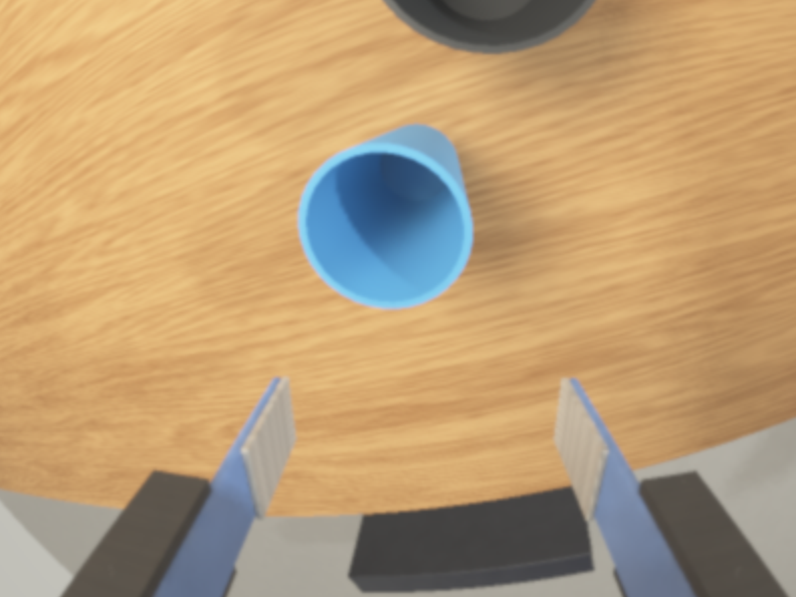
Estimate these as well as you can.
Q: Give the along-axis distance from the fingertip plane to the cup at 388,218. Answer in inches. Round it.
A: 5 in
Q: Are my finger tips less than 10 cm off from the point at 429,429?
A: Nope
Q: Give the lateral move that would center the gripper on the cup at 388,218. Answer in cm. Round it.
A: 2 cm to the left
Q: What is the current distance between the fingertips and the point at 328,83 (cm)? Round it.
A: 19 cm
